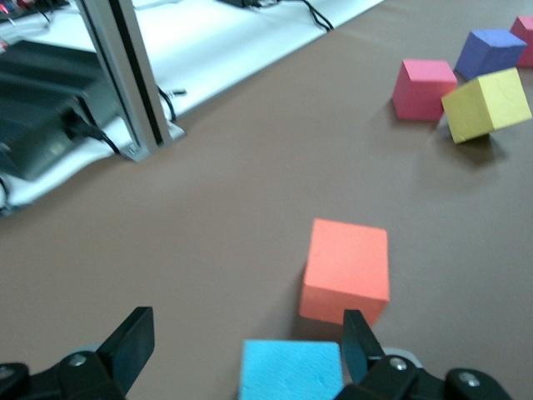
Q1. A laser rangefinder at the camera fires one pulse that strikes both the pink block at pixel <425, 81> and the light blue block at pixel <280, 370>. Does the reflection off the pink block at pixel <425, 81> come back later?
A1. yes

Q2. Measuring horizontal pixel position from the image's left edge, is the light blue block at pixel <280, 370> farther from that edge than the pink block at pixel <425, 81>?
A2. no

Q3. Were the two exactly the same model, which would appear bigger in this gripper's view, the light blue block at pixel <280, 370> or the pink block at pixel <425, 81>?
A3. the light blue block

Q4. Would light from a torch held at the light blue block at pixel <280, 370> have to travel left or right across the picture to reach the pink block at pixel <425, 81>?
A4. right

